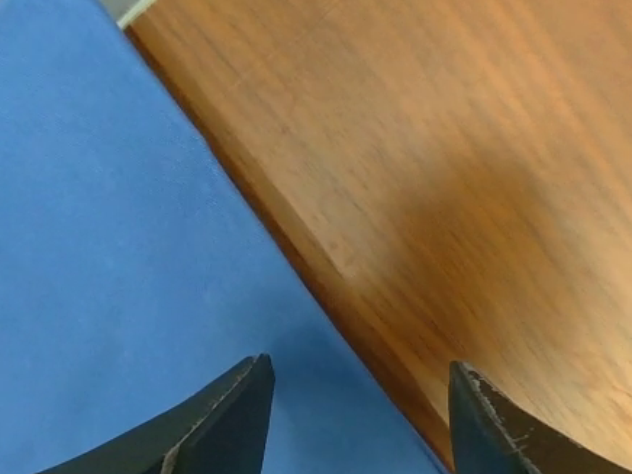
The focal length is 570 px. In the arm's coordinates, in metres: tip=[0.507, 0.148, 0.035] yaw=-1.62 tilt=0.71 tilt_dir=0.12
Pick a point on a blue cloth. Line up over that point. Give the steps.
Blue cloth: pixel (97, 274)
Where the gripper would land: (368, 355)
Gap right in the image ≈ -0.084 m
Gap up in the image ≈ 0.022 m
Image right, in the arm's axes = (cos(yaw), sin(yaw)) = (cos(-1.62), sin(-1.62)) = (-0.049, -0.999)
Image up, in the arm's axes = (-sin(yaw), cos(yaw)) = (0.999, -0.049)
Move = gap right * image right + gap up * image up = -0.084 * (-0.049, -0.999) + 0.022 * (0.999, -0.049) = (0.026, 0.083) m
Goal = tip + move = (0.507, 0.148) + (0.026, 0.083) = (0.533, 0.231) m
Length of the move = sqrt(0.026^2 + 0.083^2) = 0.087 m
Lined up to begin with (within 0.02 m)? 0.087 >= 0.02, so no
